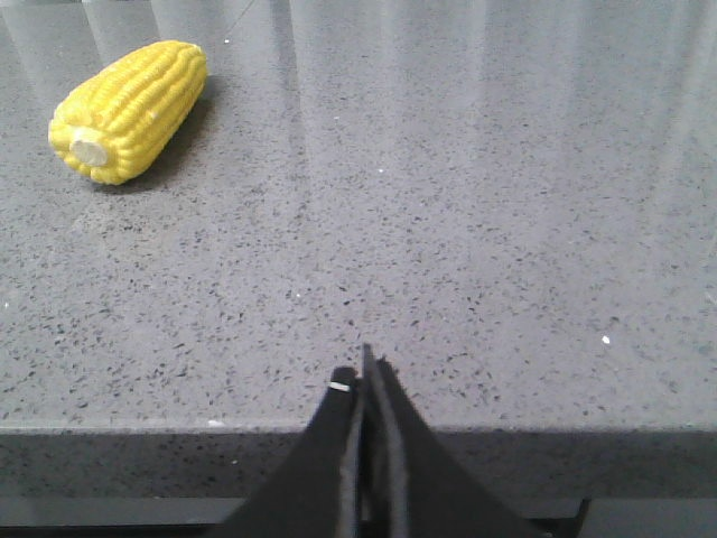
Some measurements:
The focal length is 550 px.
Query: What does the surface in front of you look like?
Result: It is a grey, speckled countertop that looks like stone.
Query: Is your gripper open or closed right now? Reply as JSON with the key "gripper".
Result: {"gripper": "closed"}
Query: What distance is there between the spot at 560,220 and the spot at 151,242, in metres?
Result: 0.184 m
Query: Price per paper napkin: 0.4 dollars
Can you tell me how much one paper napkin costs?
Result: One paper napkin costs 0.4 dollars.
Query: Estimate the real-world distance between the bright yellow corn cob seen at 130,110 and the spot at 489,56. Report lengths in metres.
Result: 0.290 m
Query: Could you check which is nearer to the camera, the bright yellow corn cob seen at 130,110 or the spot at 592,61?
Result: the bright yellow corn cob seen at 130,110
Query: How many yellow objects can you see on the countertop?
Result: There is one yellow object on the countertop.
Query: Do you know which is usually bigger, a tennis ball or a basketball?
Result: A basketball is bigger than a tennis ball.
